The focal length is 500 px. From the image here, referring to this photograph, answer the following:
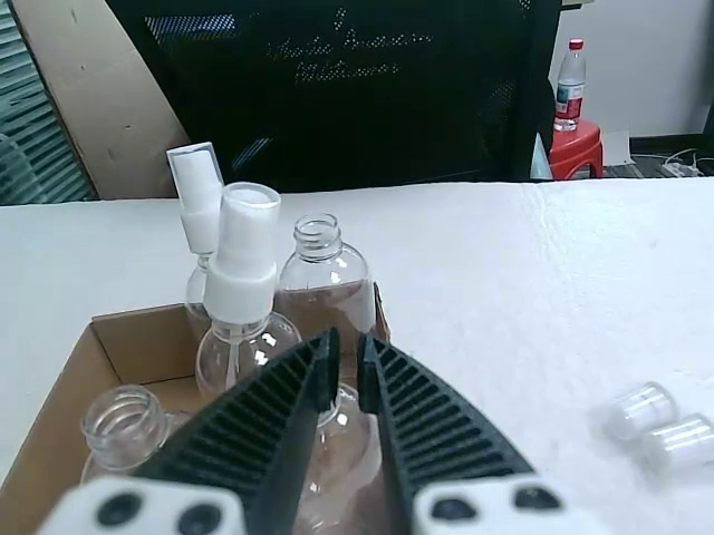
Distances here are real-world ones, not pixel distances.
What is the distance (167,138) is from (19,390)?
1650 millimetres

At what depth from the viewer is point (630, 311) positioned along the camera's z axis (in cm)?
33.3

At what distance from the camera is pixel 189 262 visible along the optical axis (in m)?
0.427

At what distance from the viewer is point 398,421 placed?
0.334ft

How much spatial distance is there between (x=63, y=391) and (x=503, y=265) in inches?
11.60

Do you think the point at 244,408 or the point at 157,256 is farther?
the point at 157,256

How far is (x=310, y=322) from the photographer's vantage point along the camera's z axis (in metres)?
0.232

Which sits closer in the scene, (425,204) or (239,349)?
(239,349)

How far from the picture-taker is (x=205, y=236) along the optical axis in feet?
0.653

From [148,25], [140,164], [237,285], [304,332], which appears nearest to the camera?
[237,285]

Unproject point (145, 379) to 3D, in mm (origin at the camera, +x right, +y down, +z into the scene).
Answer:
(-132, 67, 302)

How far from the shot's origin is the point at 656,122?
85.17 inches

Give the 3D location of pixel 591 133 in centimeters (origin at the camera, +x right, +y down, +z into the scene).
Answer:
(70.1, -42.0, 157.1)

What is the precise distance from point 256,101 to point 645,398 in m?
0.540

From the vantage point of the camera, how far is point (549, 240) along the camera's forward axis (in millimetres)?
407

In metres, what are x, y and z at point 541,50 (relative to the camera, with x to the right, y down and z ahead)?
(0.191, -0.238, 0.552)

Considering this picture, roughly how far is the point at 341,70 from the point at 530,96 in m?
0.228

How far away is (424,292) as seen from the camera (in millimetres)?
366

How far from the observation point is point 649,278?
359 millimetres

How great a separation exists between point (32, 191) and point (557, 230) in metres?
1.232

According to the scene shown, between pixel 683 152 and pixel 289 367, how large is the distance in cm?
251.1

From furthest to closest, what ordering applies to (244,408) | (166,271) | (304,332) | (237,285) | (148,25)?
(148,25), (166,271), (304,332), (237,285), (244,408)

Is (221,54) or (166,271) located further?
(221,54)
